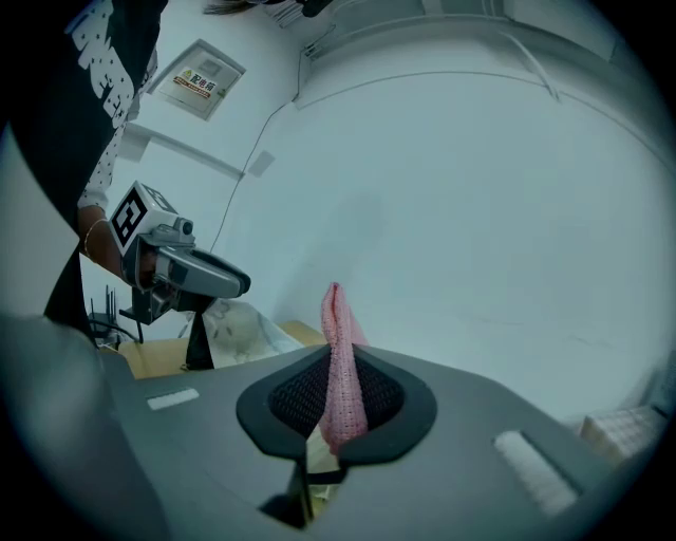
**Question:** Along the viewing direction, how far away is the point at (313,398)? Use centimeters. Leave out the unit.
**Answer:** 6.8

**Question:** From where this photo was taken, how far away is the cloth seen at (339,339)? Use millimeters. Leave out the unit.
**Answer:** 92

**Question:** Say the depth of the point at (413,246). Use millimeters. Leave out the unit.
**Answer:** 473

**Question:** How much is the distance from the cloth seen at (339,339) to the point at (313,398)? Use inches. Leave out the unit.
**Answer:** 1.4

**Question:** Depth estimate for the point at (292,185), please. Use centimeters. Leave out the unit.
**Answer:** 80.3

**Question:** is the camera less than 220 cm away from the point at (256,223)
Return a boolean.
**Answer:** true

